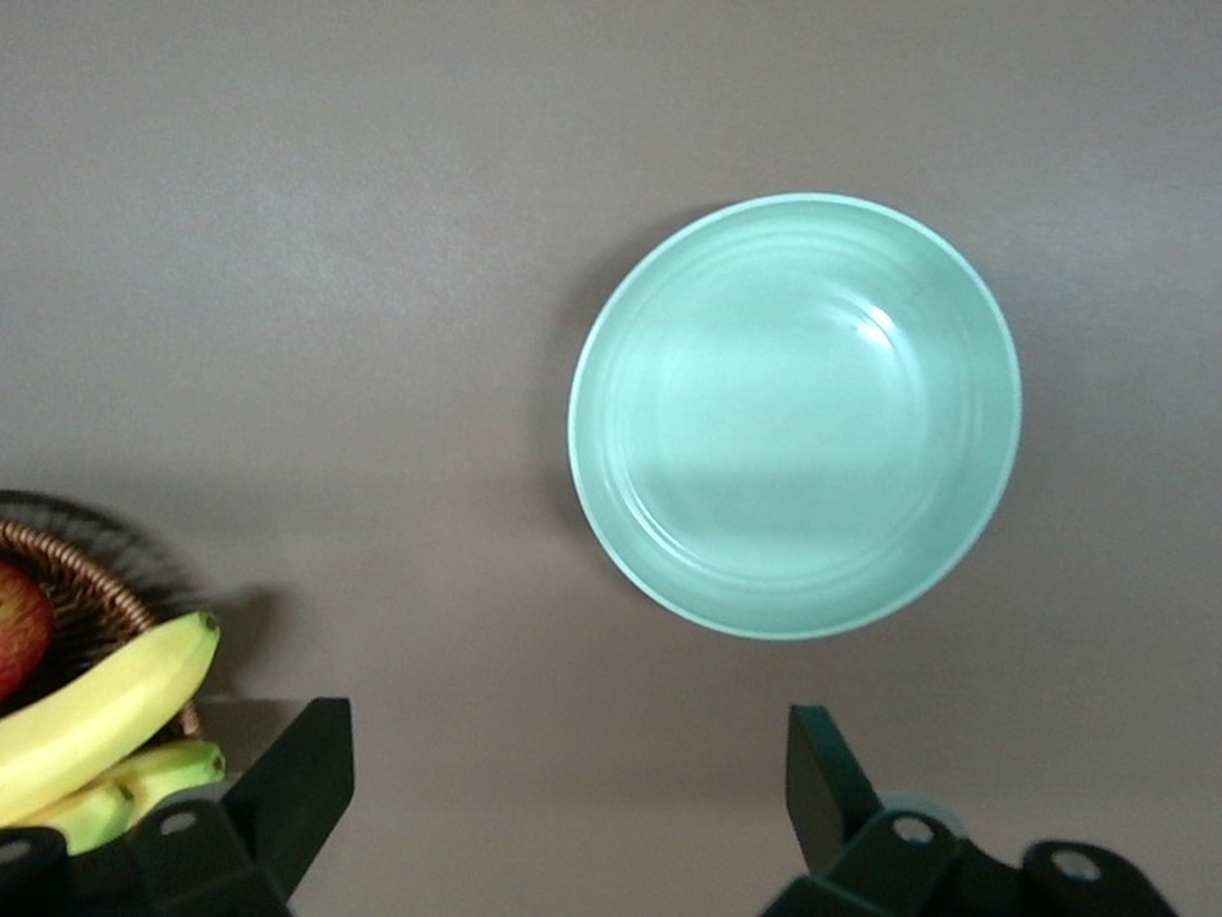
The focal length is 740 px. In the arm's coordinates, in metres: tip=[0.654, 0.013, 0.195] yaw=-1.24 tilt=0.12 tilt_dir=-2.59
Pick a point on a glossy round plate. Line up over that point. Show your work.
Glossy round plate: pixel (795, 409)
Going straight down, the gripper lands at: (584, 511)
Offset right in the picture: about 0.100 m
Offset up in the picture: about 0.047 m
Picture right, in the arm's axes = (cos(yaw), sin(yaw)) = (cos(-1.24), sin(-1.24)) = (0.325, -0.946)
Picture up, in the arm's axes = (-sin(yaw), cos(yaw)) = (0.946, 0.325)
Move = offset right * picture right + offset up * picture up = 0.100 * (0.325, -0.946) + 0.047 * (0.946, 0.325) = (0.077, -0.079) m
New position = tip + move = (0.654, 0.013) + (0.077, -0.079) = (0.731, -0.066) m
Distance to move = sqrt(0.077^2 + (-0.079)^2) = 0.110 m
Lined up to begin with (within 0.02 m)? 0.110 >= 0.02, so no
